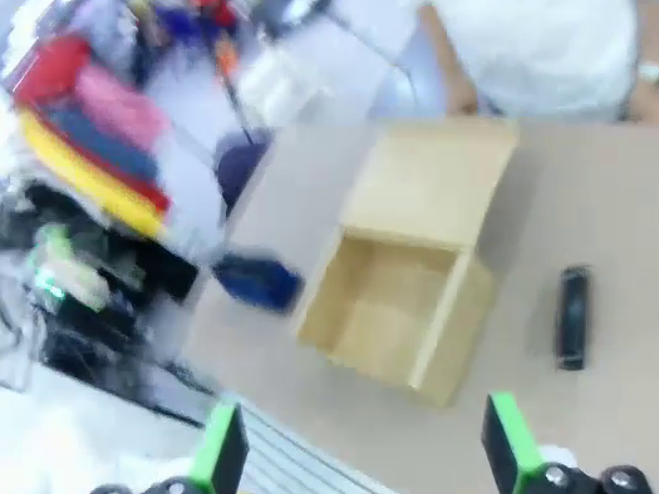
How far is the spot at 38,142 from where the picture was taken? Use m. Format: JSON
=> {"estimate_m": 1.50}
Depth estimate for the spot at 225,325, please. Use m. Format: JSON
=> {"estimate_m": 0.91}
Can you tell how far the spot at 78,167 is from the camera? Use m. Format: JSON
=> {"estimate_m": 1.62}
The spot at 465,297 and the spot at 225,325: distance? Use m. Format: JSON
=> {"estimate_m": 0.54}
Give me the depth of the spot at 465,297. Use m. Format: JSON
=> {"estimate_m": 0.54}
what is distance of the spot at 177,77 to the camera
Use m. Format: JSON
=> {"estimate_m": 5.32}
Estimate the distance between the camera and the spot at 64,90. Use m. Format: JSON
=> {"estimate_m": 1.60}
